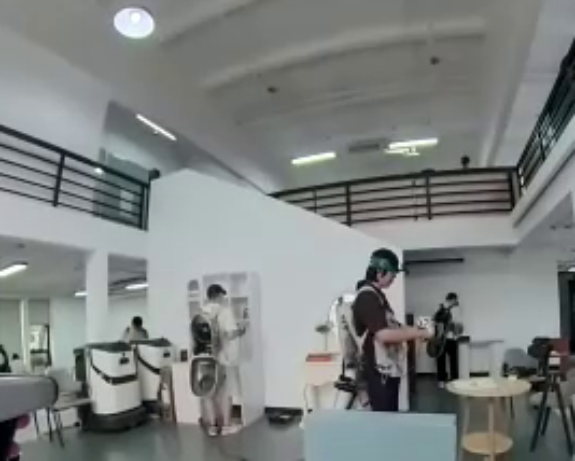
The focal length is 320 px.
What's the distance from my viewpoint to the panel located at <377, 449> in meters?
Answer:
0.38m
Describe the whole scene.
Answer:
This is a large indoor space with white walls, a high ceiling and an upper level edged with dark railings. A few people are standing around, some of them wearing backpacks or carrying gear. There are also white and dark machines on the left, a round wooden table and chairs on the right, and a pale blue object in the foreground.
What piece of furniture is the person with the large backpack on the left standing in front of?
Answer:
A white shelf unit
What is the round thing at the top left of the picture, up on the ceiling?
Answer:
A round ceiling light
